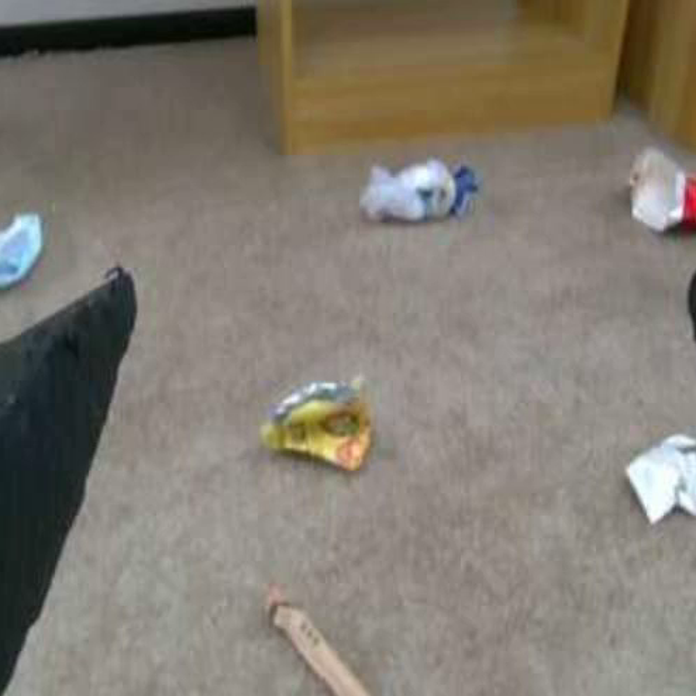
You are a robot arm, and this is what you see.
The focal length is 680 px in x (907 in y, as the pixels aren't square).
longest extent of the yellow wrapper: 0.11 meters
depth to the red-white cup: 0.89 meters
the yellow wrapper / the wooden stick distance: 0.18 meters
